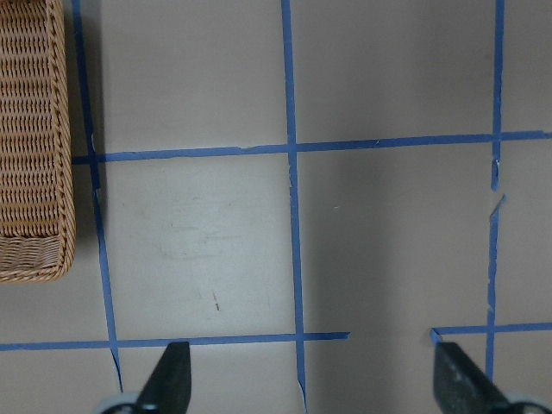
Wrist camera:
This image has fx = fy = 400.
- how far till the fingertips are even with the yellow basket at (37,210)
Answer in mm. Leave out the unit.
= 320
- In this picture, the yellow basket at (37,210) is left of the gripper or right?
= left
